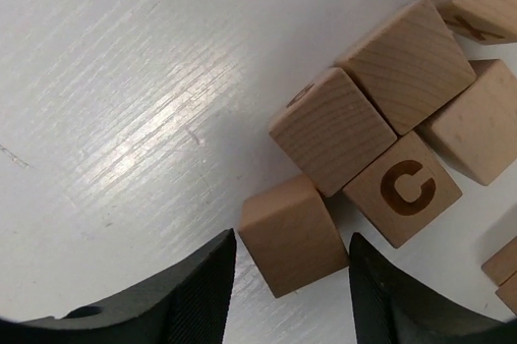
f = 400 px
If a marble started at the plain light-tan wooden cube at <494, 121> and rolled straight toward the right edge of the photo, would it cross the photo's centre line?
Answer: no
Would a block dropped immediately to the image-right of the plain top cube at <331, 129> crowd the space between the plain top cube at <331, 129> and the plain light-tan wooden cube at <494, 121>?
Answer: yes
